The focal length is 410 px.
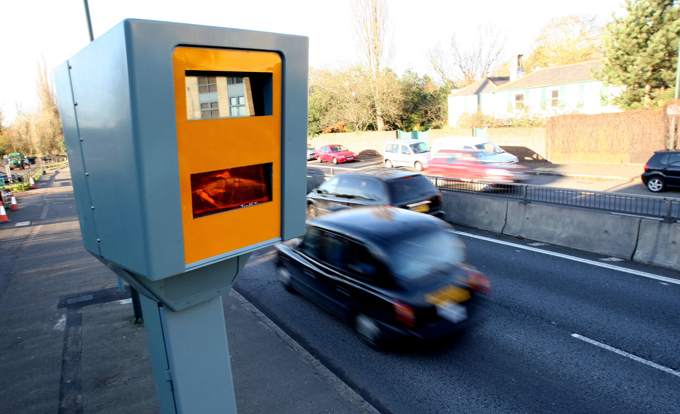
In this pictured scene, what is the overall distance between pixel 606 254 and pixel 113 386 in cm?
886

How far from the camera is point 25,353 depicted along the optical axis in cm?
538

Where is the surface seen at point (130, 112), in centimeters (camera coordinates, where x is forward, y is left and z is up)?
(200, 102, 46)

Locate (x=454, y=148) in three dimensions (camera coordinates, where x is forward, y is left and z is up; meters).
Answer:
(18.98, -5.27, 2.69)

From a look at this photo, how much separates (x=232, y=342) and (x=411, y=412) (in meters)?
2.62

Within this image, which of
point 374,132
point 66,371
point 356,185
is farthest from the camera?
point 374,132

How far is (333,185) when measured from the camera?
11320 mm

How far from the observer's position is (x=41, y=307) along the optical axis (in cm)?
697

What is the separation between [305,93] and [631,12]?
30403mm

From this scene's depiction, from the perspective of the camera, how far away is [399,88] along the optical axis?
37031 millimetres

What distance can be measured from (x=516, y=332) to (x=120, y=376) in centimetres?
490

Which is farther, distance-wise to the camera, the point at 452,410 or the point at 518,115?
the point at 518,115

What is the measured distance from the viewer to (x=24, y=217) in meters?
17.2

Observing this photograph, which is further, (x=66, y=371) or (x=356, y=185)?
(x=356, y=185)

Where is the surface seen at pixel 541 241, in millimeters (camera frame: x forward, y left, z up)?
(9586, -4694, -792)

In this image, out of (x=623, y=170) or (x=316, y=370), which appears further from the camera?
(x=623, y=170)

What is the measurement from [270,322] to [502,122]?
2898 centimetres

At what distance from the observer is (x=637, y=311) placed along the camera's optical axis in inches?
226

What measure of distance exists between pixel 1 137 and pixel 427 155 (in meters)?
30.2

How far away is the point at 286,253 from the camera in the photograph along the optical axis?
6.97 meters

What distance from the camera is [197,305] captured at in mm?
2820

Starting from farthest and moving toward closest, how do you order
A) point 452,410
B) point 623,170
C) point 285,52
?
1. point 623,170
2. point 452,410
3. point 285,52

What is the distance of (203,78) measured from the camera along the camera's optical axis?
231 cm
